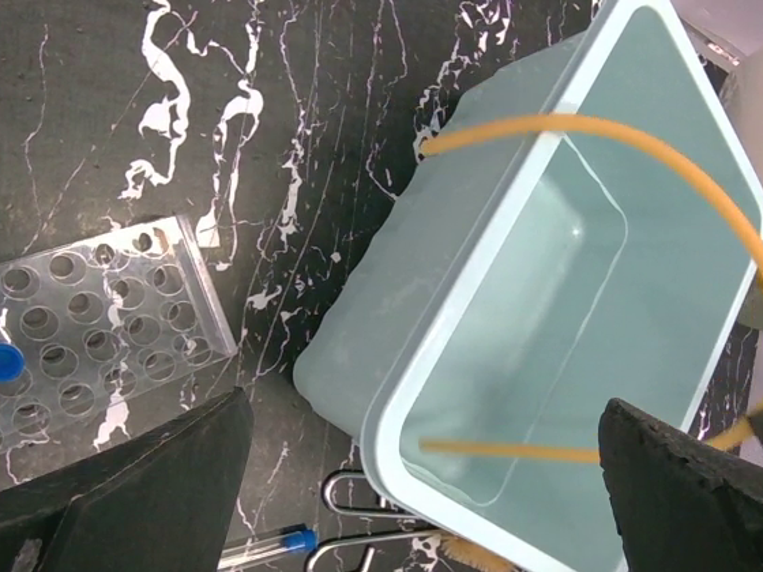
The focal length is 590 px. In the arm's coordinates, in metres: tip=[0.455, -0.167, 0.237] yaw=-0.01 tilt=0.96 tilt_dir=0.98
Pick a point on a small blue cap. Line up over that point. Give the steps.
Small blue cap: pixel (8, 361)
Where the gripper would land: (182, 325)
Error right in the image ≈ -0.080 m
Error up in the image ≈ -0.002 m
Image right, in the arm's axes = (cos(yaw), sin(yaw)) = (cos(-0.01), sin(-0.01)) = (1.000, -0.010)
Image up, in the arm's axes = (-sin(yaw), cos(yaw)) = (0.010, 1.000)
Move = error right * image right + error up * image up = -0.080 * (1.000, -0.010) + (-0.002) * (0.010, 1.000) = (-0.080, -0.001) m
New position = tip + move = (0.455, -0.167) + (-0.080, -0.001) = (0.375, -0.168) m
Distance to move = sqrt((-0.080)^2 + (-0.001)^2) = 0.080 m
Lined up before the move (within 0.02 m)? 0.080 >= 0.02, so no
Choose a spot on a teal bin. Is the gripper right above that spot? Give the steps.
Teal bin: pixel (549, 279)
Where the gripper would land: (182, 325)
Error right in the image ≈ 0.289 m
Error up in the image ≈ 0.020 m
Image right, in the arm's axes = (cos(yaw), sin(yaw)) = (cos(-0.01), sin(-0.01)) = (1.000, -0.010)
Image up, in the arm's axes = (-sin(yaw), cos(yaw)) = (0.010, 1.000)
Move = error right * image right + error up * image up = 0.289 * (1.000, -0.010) + 0.020 * (0.010, 1.000) = (0.289, 0.017) m
New position = tip + move = (0.455, -0.167) + (0.289, 0.017) = (0.744, -0.150) m
Distance to move = sqrt(0.289^2 + 0.017^2) = 0.289 m
Lined up (within 0.02 m)? 0.289 >= 0.02, so no
